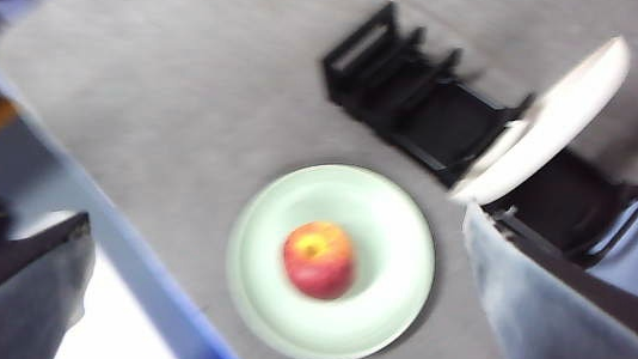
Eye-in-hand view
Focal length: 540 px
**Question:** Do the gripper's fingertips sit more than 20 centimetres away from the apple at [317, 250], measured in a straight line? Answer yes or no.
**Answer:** Yes

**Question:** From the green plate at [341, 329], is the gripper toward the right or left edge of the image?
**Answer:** Left

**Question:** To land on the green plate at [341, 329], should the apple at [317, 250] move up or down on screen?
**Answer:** Down

